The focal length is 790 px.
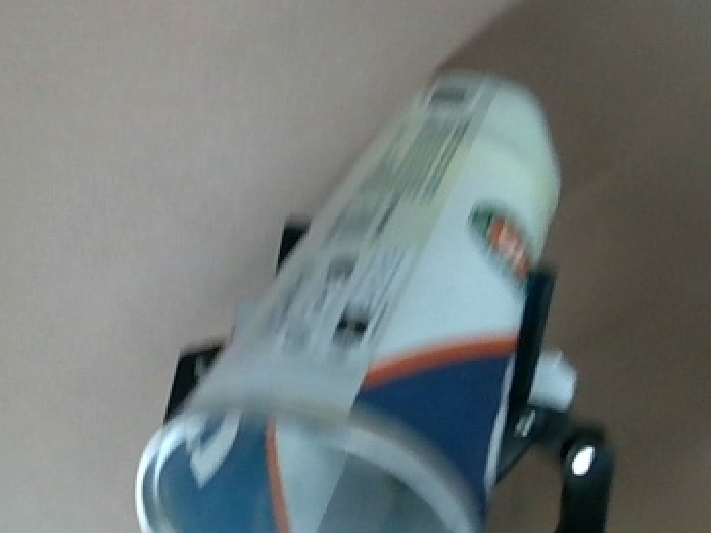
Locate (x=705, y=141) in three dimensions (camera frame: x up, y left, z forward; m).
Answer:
(0.047, -0.132, 0.300)

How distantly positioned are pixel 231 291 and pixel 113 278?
0.066 m

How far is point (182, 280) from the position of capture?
1.302 ft

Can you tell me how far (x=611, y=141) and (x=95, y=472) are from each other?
1.197 ft

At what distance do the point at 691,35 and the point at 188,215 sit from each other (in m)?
0.226

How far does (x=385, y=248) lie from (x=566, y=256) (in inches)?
6.81

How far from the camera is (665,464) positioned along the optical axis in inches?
15.03

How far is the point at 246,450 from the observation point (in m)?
0.172

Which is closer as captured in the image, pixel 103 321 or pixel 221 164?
pixel 221 164

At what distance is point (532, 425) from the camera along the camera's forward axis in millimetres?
235

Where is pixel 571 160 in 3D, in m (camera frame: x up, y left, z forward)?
(0.042, -0.086, 0.316)

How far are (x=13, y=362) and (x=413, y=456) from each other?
0.377 metres

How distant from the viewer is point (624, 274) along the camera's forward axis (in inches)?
13.15

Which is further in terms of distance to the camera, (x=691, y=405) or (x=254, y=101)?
(x=691, y=405)

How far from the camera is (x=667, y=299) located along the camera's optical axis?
334mm

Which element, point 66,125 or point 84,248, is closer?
point 66,125

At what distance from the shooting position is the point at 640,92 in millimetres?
297

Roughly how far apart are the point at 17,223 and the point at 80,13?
12.3cm

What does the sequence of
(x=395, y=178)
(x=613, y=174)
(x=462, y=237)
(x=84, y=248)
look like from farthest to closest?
(x=84, y=248) > (x=613, y=174) > (x=395, y=178) > (x=462, y=237)

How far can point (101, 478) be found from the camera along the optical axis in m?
0.491

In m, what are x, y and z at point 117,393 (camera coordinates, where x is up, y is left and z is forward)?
(-0.073, 0.136, 0.449)

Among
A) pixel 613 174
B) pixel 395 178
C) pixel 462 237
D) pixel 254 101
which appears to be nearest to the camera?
pixel 462 237

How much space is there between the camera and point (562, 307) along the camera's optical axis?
349mm
